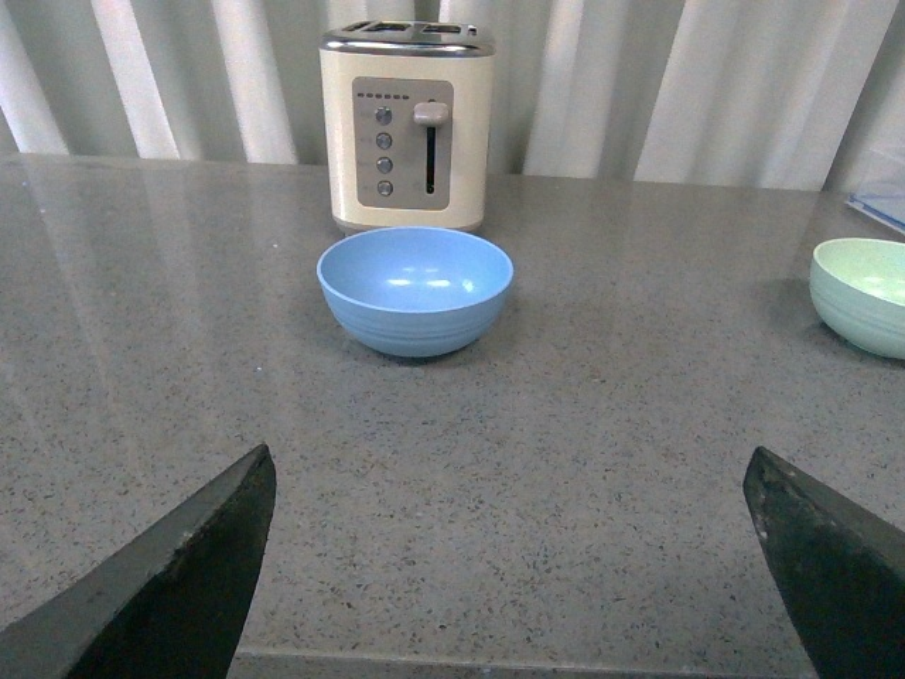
In the direction the gripper is pointing, how far off is the blue bowl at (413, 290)? Answer: That'd be 339mm.
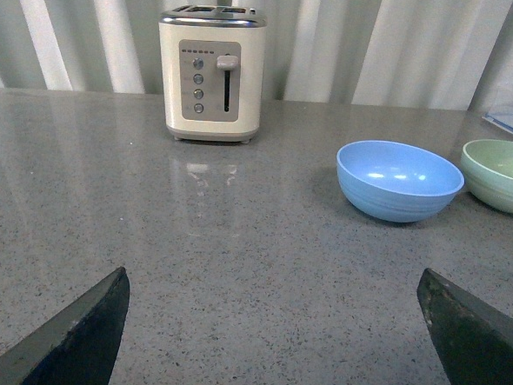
In the direction the gripper is pointing, how far off is the blue bowl at (399, 182)? Answer: That'd be 312mm.
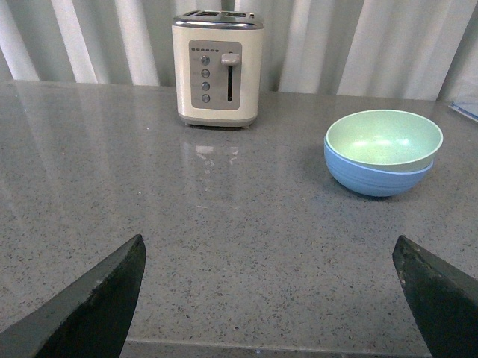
In the direction the gripper is pointing, how far off is the green bowl at (382, 139)? Answer: That'd be 330mm.
